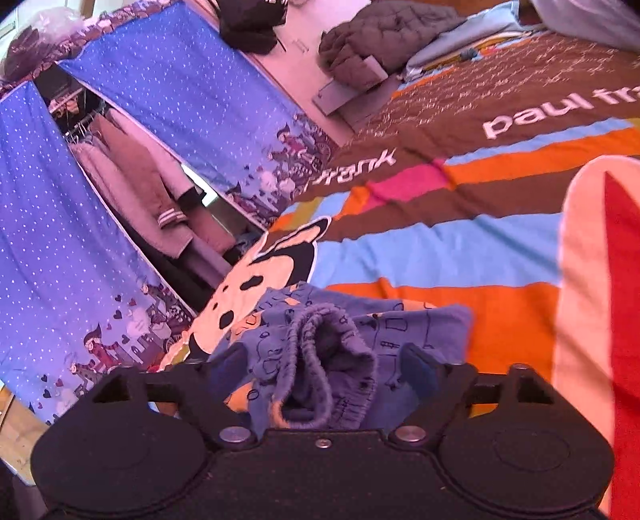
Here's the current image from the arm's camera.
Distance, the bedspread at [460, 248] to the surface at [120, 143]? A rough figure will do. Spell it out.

one hundred three centimetres

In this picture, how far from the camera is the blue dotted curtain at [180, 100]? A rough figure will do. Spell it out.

ninety-one centimetres

